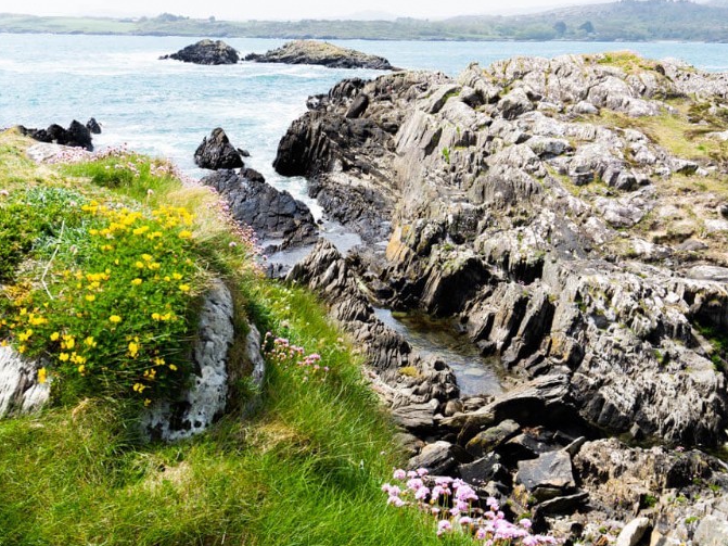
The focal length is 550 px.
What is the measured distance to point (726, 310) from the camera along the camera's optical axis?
18153mm

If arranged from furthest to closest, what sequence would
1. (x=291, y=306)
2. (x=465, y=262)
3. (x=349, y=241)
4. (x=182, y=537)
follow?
(x=349, y=241)
(x=465, y=262)
(x=291, y=306)
(x=182, y=537)

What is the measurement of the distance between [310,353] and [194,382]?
261cm

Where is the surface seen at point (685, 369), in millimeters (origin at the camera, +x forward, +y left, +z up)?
(16646, -9607, -2886)

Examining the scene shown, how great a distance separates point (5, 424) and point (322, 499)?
3.16 meters

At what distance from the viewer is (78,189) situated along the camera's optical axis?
9.37 meters

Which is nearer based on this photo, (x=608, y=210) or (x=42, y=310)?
(x=42, y=310)

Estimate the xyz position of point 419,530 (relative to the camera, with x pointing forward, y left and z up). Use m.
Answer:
(5.37, -0.53, -2.48)

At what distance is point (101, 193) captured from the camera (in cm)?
937

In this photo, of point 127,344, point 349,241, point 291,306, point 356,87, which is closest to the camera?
point 127,344

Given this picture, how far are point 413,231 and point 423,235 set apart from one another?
2.27 feet

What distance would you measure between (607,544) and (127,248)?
9.49 meters

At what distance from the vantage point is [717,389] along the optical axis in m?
16.0

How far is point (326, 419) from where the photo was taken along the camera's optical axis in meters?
6.64

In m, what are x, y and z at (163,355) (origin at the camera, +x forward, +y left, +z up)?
(6.01, 2.18, -0.89)

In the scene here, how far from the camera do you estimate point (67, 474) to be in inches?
201

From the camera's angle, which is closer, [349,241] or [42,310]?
[42,310]

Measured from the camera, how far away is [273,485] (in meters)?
5.40

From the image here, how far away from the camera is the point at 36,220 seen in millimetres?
7513

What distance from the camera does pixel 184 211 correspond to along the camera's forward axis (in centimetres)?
792

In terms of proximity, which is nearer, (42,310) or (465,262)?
(42,310)

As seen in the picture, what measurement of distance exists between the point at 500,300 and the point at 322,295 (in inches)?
270

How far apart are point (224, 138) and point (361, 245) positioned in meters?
18.7
